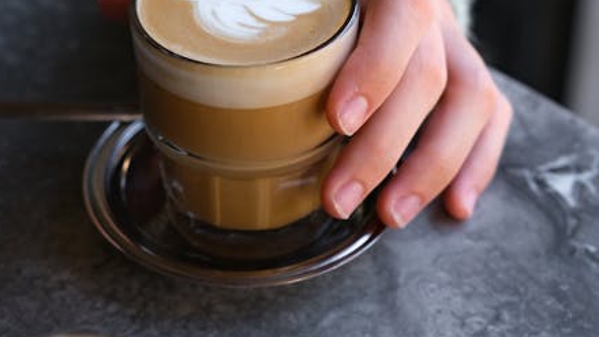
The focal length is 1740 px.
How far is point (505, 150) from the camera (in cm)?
69.7
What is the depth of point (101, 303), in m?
0.62
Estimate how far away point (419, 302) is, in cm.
61.9
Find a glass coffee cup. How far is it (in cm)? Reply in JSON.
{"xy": [243, 89], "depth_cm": 60.5}
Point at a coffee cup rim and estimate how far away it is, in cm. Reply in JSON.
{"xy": [253, 64], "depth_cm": 60.4}
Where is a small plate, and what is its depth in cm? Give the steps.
Position in the image: (168, 250)
Endpoints: (83, 184), (354, 258)
Apparent size = sqrt((354 - 83)**2 + (258 - 184)**2) = 281 px
Real size ~ 10.5 cm
Depth = focal length * real size / apparent size = 1740 * 10.5 / 281 = 65.0 cm
